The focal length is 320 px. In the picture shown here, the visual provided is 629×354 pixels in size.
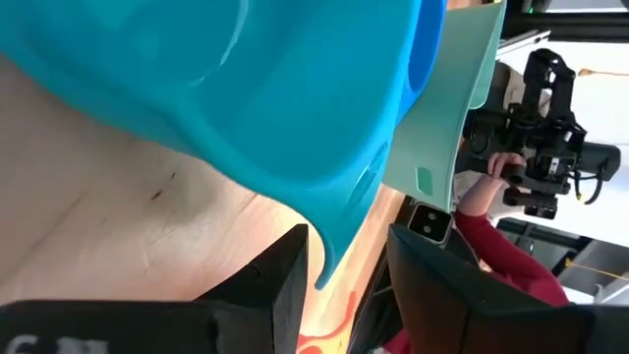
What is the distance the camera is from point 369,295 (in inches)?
13.75

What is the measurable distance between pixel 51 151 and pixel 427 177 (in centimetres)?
19.6

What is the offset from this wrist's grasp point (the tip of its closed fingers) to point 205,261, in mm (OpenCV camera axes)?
(-50, 10, 4)

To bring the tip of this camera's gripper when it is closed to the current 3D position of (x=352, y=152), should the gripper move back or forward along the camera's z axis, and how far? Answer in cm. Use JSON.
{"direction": "back", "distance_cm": 3.1}

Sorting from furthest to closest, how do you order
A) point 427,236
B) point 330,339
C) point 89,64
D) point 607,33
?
point 607,33, point 427,236, point 330,339, point 89,64

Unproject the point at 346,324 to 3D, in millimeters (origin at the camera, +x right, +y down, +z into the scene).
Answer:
(27, 132, 293)

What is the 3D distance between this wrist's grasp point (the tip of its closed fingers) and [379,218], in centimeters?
20.4

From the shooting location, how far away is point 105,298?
8.3cm

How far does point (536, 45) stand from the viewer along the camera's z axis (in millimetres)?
547

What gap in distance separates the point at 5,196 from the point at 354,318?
1.056 ft

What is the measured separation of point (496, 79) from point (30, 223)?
1.61m

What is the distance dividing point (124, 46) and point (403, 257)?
3.33 inches

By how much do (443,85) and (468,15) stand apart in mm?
71

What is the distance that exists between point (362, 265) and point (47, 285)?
9.99 inches

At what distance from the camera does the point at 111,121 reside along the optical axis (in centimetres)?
6.8

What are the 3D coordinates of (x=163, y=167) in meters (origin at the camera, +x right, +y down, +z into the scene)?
(-0.043, -0.004, 0.089)

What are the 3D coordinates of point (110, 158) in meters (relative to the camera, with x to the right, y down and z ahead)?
(-0.049, -0.005, 0.075)

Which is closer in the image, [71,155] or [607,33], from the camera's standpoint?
[71,155]

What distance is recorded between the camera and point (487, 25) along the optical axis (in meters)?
0.21

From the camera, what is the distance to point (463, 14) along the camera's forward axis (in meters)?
0.23

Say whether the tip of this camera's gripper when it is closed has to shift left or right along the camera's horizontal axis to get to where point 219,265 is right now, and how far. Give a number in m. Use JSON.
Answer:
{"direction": "left", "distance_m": 0.047}

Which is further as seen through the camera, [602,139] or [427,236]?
[602,139]

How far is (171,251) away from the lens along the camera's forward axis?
9.9cm

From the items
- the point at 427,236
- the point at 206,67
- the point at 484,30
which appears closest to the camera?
the point at 206,67

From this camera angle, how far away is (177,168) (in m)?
0.09

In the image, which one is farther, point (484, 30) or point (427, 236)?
point (427, 236)

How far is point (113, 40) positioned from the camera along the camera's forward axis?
6.4cm
